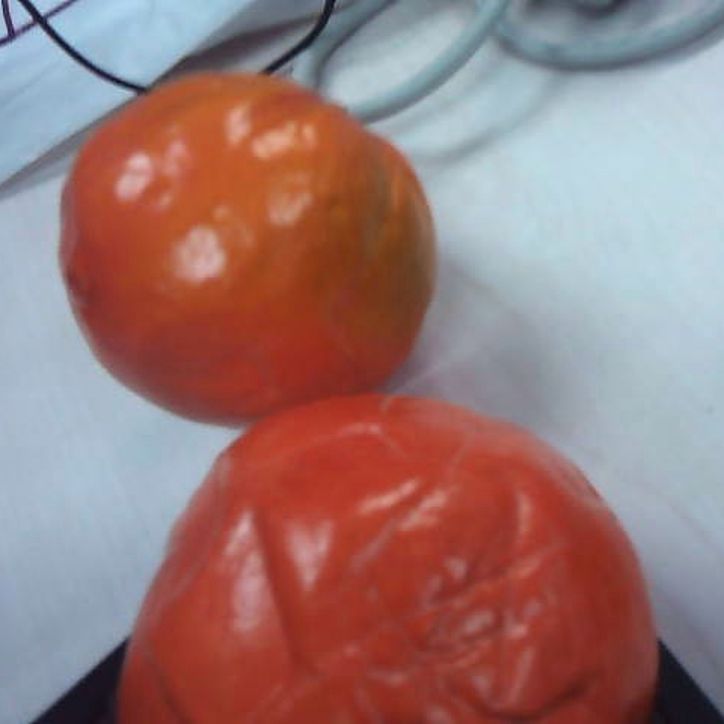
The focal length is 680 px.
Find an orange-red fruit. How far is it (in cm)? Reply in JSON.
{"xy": [248, 249], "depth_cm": 11.7}
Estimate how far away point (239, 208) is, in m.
0.117
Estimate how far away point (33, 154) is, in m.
0.252
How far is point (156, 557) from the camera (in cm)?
16.4
